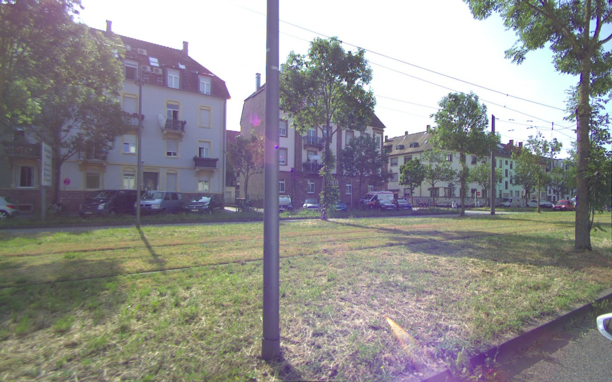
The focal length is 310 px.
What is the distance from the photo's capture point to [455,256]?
6688 mm

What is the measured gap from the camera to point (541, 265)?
19.6 feet

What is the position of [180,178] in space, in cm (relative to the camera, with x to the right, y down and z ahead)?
(-1330, -151, 3258)

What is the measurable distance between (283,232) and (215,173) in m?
25.7

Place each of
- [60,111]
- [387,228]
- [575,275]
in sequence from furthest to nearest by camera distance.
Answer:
1. [60,111]
2. [387,228]
3. [575,275]

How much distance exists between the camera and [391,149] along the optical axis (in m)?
66.3

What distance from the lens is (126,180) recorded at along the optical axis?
30.1 meters

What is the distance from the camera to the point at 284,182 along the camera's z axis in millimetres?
39281

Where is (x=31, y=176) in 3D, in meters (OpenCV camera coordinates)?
(-24.16, -1.42, 27.40)

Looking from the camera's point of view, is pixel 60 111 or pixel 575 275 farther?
pixel 60 111

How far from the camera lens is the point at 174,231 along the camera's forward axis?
11204 mm

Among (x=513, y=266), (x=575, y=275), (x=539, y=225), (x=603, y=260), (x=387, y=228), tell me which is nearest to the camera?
(x=575, y=275)

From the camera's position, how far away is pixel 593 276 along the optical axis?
5.15 meters

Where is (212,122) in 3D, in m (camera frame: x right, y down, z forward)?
(-10.47, -7.52, 34.42)

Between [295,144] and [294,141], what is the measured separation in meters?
0.33

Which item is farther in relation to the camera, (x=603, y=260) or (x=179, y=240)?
(x=179, y=240)

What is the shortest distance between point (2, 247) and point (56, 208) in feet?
53.1

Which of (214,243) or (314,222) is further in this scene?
(314,222)

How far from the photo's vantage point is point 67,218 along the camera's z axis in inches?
690

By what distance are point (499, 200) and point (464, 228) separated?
60477 mm

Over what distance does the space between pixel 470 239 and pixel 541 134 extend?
29.0 metres

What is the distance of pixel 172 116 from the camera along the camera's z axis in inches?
1290

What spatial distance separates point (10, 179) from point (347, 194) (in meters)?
35.5
